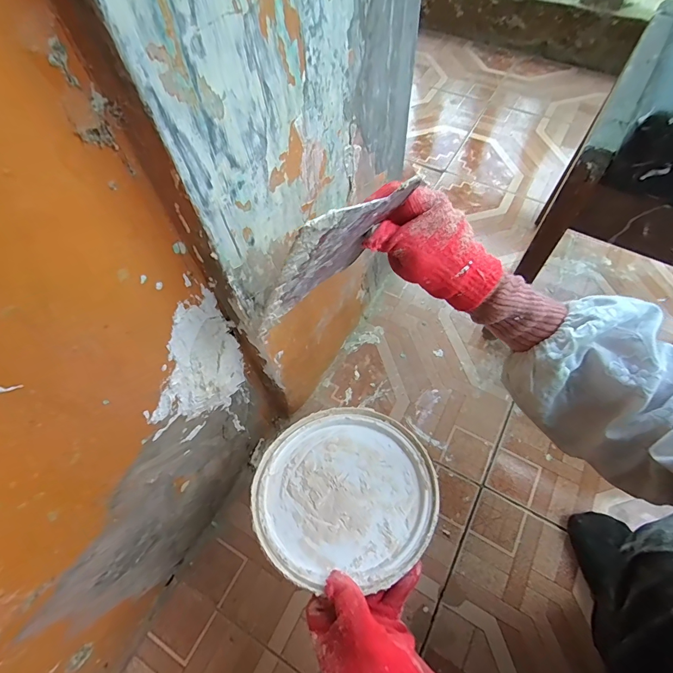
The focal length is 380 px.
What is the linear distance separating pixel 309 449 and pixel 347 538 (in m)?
0.098

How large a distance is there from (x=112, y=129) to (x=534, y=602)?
2.059 ft

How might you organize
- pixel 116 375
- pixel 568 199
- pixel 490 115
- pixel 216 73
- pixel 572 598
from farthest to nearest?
pixel 490 115 → pixel 572 598 → pixel 568 199 → pixel 116 375 → pixel 216 73

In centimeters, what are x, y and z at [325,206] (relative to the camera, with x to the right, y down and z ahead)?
(-1.1, -12.6, 37.2)

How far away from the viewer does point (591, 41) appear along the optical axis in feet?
3.310

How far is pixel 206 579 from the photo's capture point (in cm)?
49.8

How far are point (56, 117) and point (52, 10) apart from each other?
1.51 inches

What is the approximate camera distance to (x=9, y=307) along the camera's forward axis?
0.182 meters

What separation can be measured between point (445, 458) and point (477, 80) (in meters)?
1.048

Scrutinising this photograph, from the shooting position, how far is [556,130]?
957 mm

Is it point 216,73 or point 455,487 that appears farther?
point 455,487

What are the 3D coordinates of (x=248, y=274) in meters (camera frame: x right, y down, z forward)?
(-0.069, -0.048, 0.298)

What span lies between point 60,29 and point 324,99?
178 millimetres

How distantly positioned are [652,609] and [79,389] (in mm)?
354

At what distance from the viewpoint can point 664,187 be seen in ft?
1.105

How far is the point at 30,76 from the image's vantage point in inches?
6.09

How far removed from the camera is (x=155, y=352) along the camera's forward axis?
0.292 meters

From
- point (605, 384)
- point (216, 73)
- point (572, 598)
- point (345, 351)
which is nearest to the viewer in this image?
point (216, 73)

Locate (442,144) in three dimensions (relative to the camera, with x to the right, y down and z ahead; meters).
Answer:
(0.254, -0.459, 0.918)

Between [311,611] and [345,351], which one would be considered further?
[345,351]

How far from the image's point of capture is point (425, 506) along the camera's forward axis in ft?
1.170

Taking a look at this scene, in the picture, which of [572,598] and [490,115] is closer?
[572,598]

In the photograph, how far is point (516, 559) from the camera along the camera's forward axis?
19.66 inches
